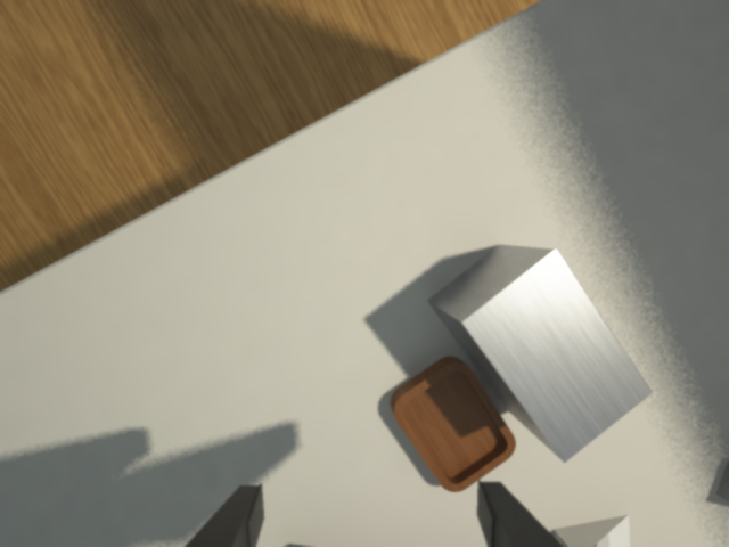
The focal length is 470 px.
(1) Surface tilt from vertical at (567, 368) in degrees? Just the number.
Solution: 90
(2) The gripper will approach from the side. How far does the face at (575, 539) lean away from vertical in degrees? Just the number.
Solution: 0
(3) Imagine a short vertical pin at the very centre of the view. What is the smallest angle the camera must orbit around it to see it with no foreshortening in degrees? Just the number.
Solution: 81
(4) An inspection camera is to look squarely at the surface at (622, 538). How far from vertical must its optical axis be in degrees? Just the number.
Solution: 28
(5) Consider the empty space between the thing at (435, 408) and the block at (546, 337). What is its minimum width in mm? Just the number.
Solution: 4
